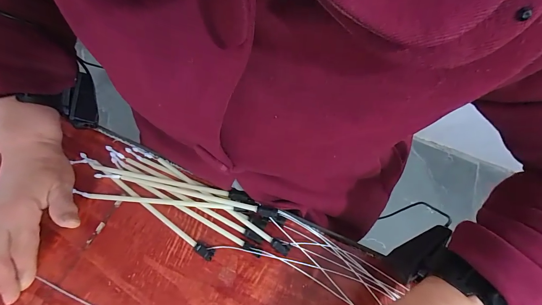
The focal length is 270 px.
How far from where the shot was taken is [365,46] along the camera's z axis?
0.141 meters

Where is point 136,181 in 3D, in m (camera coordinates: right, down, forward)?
(-0.169, 0.037, 0.346)

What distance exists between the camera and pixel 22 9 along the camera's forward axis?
300mm

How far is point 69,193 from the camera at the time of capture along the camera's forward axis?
1.017 feet

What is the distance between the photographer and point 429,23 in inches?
4.65

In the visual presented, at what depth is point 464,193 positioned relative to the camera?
1.069 m

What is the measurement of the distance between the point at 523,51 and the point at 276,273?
0.281 metres

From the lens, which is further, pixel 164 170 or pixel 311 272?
pixel 164 170

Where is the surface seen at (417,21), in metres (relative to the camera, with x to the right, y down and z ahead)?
(0.064, -0.057, 0.120)

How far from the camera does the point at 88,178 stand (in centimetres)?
34.8

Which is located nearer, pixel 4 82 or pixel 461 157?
pixel 4 82

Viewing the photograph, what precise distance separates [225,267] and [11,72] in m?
0.311

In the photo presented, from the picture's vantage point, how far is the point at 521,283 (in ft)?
0.663

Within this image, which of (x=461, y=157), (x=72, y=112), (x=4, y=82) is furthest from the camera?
(x=461, y=157)

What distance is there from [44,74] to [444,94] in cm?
39.2

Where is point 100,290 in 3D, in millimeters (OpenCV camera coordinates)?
(-184, 148, 295)

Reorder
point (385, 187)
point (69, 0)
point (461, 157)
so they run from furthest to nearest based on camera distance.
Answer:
point (461, 157) → point (385, 187) → point (69, 0)

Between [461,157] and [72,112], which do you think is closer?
[72,112]

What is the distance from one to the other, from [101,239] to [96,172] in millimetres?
85

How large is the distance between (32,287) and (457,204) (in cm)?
123.2

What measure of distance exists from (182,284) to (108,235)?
0.107 m

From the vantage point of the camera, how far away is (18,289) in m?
0.283

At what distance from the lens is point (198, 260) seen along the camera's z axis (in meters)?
0.313
